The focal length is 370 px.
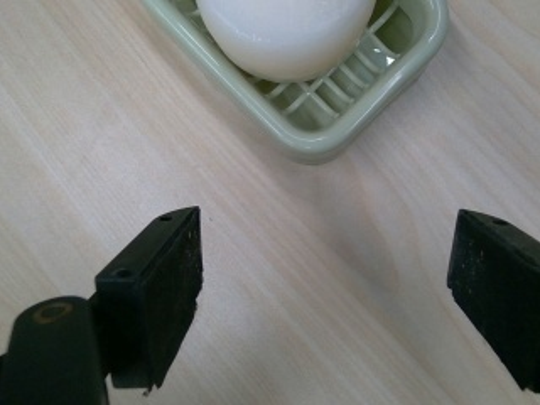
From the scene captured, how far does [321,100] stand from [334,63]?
27 mm

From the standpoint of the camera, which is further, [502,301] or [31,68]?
[31,68]

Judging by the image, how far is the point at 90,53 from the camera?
0.598 ft

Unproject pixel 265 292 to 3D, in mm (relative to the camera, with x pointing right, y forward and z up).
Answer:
(-2, 177, -43)

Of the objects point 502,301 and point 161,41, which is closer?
point 502,301

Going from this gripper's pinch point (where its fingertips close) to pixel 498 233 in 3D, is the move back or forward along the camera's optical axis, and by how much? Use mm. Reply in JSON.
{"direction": "back", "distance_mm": 33}

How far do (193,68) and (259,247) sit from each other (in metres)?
0.091

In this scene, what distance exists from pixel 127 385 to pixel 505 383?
176 mm

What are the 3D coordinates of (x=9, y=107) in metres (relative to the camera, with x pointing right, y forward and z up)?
(-0.129, 0.187, 0.047)

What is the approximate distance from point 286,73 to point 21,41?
5.61 inches

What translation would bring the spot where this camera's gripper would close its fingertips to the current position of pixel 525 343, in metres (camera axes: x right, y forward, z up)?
(0.035, -0.043, -0.021)

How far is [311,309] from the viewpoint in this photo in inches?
6.89

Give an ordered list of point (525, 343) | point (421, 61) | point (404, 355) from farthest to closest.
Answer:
point (404, 355) > point (421, 61) > point (525, 343)

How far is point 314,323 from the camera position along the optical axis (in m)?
0.175

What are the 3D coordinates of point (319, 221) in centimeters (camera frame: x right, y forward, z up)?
(2.4, 17.3, -0.9)

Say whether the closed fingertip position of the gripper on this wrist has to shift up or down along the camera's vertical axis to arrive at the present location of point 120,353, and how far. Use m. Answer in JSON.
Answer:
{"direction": "down", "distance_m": 0.022}

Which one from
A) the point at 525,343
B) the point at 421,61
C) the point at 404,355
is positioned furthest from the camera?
the point at 404,355

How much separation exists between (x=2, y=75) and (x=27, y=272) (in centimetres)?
9.9

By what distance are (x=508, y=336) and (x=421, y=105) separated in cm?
12.0

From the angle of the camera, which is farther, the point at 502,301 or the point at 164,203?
the point at 164,203

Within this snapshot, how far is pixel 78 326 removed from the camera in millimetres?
62

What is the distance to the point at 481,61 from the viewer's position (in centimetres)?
16.3

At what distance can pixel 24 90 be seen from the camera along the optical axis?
186mm

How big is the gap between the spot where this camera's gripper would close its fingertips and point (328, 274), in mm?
69

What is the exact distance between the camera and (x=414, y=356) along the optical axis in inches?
6.71

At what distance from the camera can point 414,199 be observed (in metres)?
0.168

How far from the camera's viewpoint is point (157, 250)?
0.251 ft
